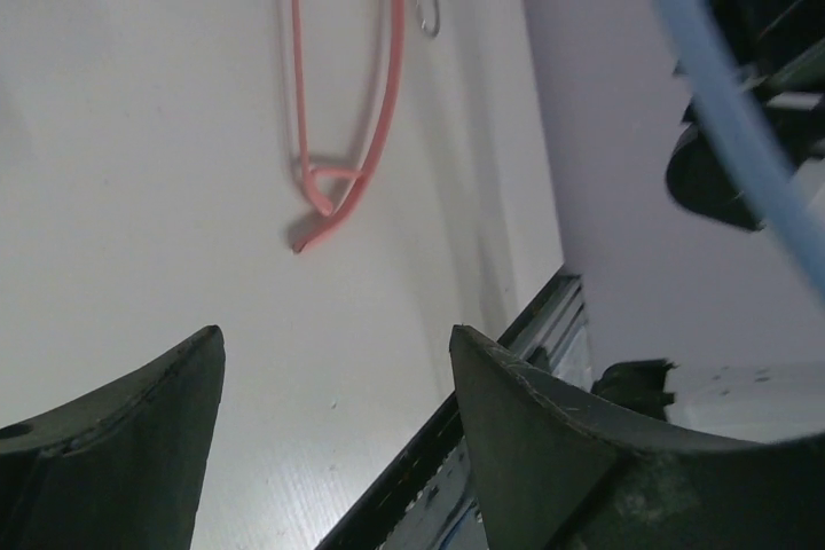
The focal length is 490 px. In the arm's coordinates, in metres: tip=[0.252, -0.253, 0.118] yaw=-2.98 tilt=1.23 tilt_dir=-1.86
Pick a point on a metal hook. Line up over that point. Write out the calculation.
Metal hook: at (430, 28)
Spot straight below the gripper: (147, 337)
Gap right in the picture ~ 0.246 m
Gap up in the picture ~ 0.273 m
Picture right, in the arm's axes = (cos(yaw), sin(yaw)) = (cos(-2.98), sin(-2.98)) = (-0.987, -0.161)
Picture up, in the arm's axes = (-sin(yaw), cos(yaw)) = (0.161, -0.987)
Move = gap right * picture right + gap up * picture up = 0.246 * (-0.987, -0.161) + 0.273 * (0.161, -0.987) = (-0.199, -0.309) m
New position = tip + move = (0.252, -0.253) + (-0.199, -0.309) = (0.053, -0.562) m
Distance to move = sqrt((-0.199)**2 + (-0.309)**2) = 0.368 m
Already lined up (within 0.02 m)? 0.368 >= 0.02, so no
